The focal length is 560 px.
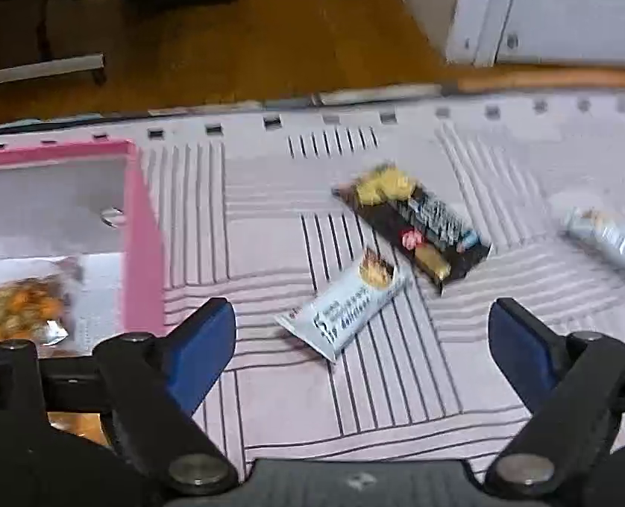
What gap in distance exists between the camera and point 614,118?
1.712ft

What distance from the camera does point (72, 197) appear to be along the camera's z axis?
0.358 meters

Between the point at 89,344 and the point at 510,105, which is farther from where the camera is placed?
the point at 510,105

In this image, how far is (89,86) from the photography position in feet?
4.058

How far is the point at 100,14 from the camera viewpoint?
1.439 m

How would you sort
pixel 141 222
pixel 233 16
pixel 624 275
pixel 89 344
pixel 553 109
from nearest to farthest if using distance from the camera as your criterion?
pixel 141 222
pixel 89 344
pixel 624 275
pixel 553 109
pixel 233 16

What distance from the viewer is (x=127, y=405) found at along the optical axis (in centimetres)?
8.1

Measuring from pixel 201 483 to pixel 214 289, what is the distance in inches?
12.90

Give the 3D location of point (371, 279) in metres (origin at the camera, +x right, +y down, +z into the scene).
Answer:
(0.039, 0.017, 0.368)

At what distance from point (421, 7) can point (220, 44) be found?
1.890 ft

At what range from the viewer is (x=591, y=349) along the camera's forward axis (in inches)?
3.59

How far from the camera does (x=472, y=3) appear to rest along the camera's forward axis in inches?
48.24

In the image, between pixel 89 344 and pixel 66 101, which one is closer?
pixel 89 344

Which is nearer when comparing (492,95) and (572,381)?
(572,381)

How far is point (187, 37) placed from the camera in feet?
4.549

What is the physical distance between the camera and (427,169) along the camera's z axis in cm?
46.6

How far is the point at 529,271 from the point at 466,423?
13.6cm

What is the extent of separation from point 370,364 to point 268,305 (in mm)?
80

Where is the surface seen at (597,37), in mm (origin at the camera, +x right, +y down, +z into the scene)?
(795, -587, 1324)

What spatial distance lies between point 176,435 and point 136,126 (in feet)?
1.550

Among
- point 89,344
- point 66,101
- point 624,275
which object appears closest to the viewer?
point 89,344

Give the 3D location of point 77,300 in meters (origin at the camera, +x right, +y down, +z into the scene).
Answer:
(-0.170, 0.038, 0.377)

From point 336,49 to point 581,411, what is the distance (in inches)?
55.92
